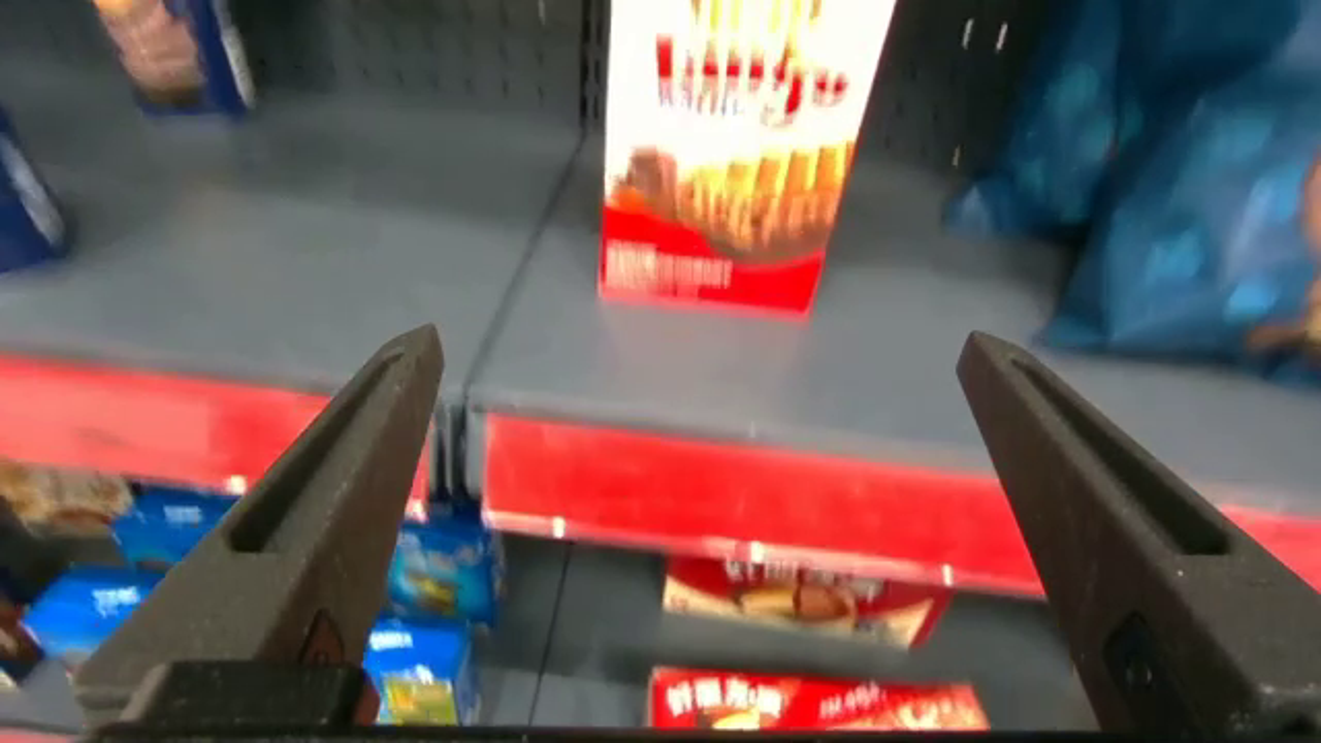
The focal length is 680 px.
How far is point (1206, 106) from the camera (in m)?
0.304
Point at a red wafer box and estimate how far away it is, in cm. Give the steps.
Position in the image: (746, 153)
Endpoints: (606, 149), (853, 159)
Apparent span = √((853 - 606)² + (159 - 149)²) = 247 px
Real span ≈ 10.8 cm
Depth = focal length · real span / apparent span = 680 · 10.8 / 247 = 29.7 cm
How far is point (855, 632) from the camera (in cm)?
67.4
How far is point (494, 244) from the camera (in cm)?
35.3
